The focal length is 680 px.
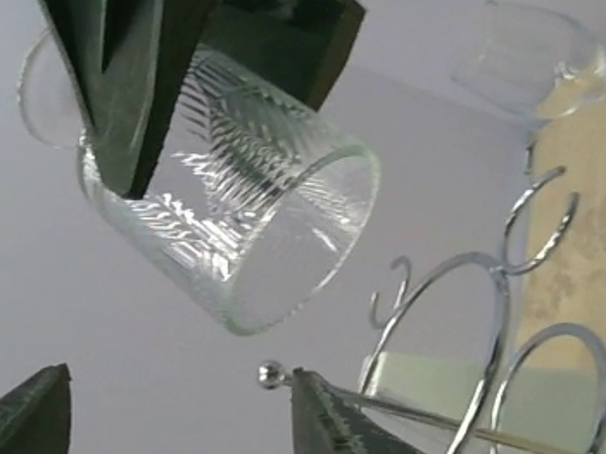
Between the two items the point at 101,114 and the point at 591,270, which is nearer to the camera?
the point at 101,114

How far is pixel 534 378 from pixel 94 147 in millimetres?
402

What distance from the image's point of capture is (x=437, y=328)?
0.740m

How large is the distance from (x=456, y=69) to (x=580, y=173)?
187mm

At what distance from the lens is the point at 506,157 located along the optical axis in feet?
2.796

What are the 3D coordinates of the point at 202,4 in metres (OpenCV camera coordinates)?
(-0.026, -0.057, 0.176)

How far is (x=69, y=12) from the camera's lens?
18.9cm

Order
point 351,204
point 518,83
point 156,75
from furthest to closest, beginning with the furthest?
point 518,83, point 351,204, point 156,75

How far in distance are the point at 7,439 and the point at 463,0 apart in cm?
70.9

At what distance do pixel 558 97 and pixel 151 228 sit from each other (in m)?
0.427

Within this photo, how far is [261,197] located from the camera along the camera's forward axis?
180 millimetres

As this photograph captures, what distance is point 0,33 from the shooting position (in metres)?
0.689

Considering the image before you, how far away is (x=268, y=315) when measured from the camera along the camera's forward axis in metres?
0.207

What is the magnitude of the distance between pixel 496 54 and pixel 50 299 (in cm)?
44.8

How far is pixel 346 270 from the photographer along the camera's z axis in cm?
73.7

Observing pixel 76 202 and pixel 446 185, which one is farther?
pixel 446 185

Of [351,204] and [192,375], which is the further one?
[192,375]

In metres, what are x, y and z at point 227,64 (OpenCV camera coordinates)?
(-0.024, -0.049, 0.208)

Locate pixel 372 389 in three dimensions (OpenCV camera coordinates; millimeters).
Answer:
(48, 115, 479)

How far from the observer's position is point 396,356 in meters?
0.486

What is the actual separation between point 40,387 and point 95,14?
110 millimetres

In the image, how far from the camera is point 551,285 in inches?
27.14

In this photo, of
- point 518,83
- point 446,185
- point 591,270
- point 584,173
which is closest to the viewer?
point 518,83
